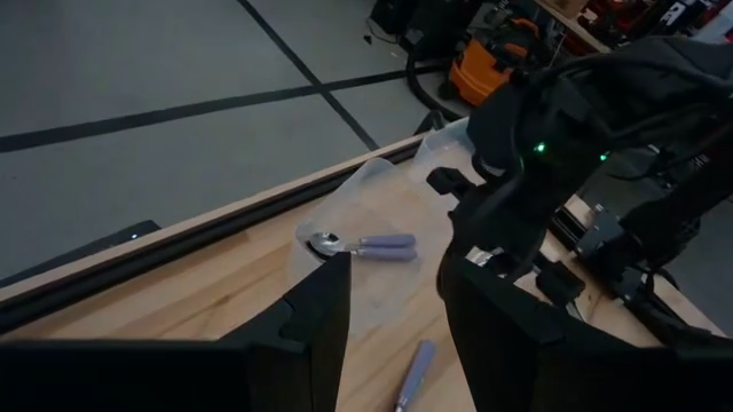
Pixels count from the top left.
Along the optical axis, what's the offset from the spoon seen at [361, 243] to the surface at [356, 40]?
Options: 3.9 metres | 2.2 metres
2.2 metres

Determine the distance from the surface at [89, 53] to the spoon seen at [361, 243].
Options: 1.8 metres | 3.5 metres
1.8 metres

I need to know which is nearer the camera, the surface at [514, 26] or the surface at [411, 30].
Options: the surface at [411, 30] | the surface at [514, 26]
the surface at [514, 26]

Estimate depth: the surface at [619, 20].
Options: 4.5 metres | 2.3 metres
2.3 metres

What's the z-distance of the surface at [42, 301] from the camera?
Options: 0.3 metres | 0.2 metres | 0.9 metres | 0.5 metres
0.3 metres

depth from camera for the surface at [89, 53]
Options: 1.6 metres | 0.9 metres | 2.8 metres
1.6 metres

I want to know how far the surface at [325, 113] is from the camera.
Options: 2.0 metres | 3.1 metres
2.0 metres

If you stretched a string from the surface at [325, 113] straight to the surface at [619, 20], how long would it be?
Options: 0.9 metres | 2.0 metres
2.0 metres

